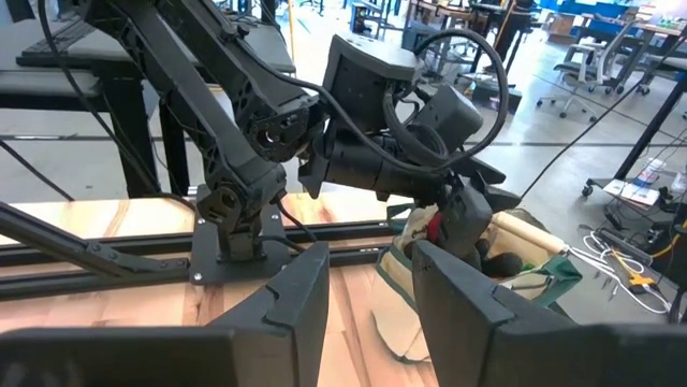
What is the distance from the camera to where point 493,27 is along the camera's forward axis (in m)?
4.08

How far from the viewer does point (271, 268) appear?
0.45 meters

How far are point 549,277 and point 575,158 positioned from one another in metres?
3.48

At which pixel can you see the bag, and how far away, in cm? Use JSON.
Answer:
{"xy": [528, 256], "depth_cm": 38.2}

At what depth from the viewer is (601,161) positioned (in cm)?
320.0

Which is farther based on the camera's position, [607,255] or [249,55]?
[607,255]

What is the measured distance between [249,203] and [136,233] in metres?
0.23

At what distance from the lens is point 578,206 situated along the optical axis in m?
2.48

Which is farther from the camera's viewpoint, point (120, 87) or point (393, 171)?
point (120, 87)

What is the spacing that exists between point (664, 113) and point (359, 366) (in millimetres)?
3031

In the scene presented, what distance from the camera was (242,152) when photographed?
0.38 m

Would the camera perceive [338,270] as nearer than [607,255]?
Yes

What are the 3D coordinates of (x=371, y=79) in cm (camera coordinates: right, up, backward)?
(2.4, 9.0, -26.9)

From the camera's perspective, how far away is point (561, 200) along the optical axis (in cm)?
253.0

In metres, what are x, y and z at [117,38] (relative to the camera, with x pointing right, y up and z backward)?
(-0.233, 0.163, -0.360)

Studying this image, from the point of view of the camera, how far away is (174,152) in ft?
4.28

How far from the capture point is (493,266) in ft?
1.14

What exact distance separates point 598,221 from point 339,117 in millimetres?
2714
